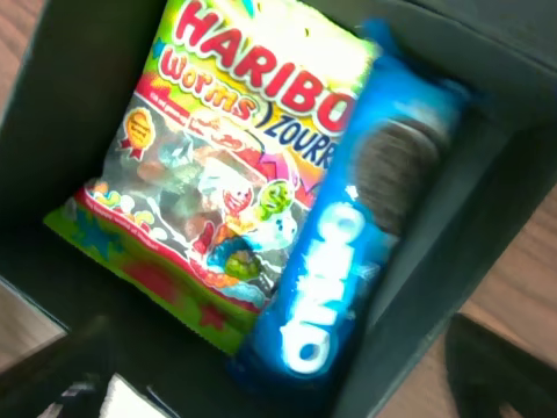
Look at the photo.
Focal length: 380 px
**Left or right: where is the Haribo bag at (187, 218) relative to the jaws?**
left

